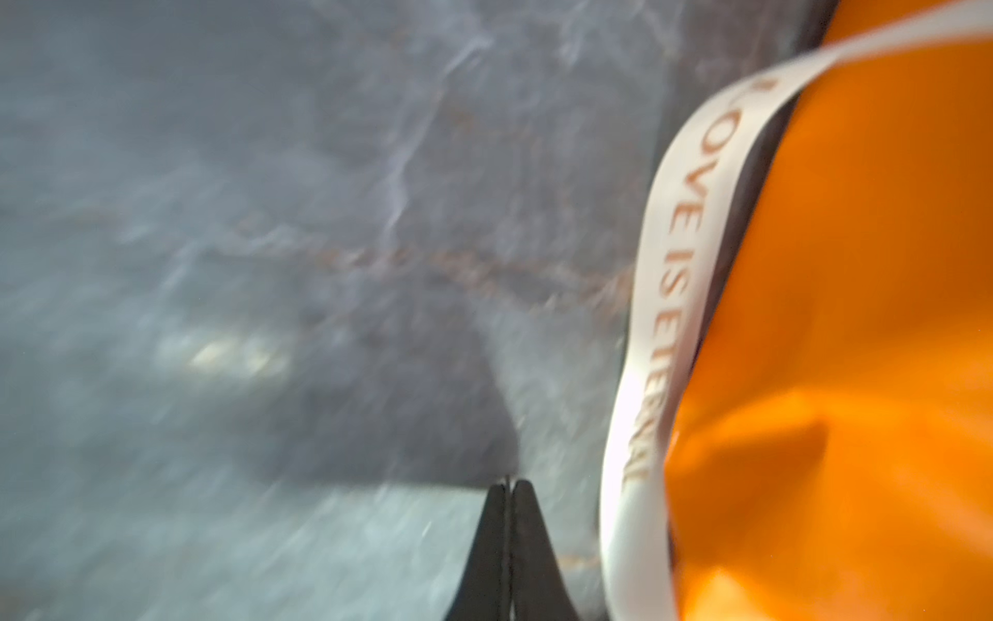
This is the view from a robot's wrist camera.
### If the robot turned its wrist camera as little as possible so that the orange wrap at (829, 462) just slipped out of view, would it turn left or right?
left

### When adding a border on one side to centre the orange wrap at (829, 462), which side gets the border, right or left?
right

